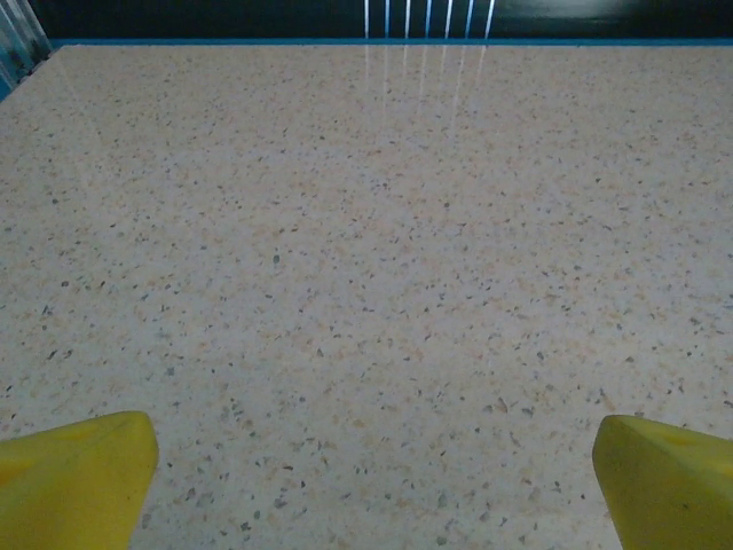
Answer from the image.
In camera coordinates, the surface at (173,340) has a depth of 18.7 cm.
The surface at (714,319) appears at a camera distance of 19.2 cm.
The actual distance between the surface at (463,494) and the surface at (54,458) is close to 12.1 cm.
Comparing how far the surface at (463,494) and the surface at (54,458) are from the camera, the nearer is the surface at (54,458).
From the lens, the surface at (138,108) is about 31.4 cm away.
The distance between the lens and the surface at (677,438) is 7.8 cm.
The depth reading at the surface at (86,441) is 7.7 cm.
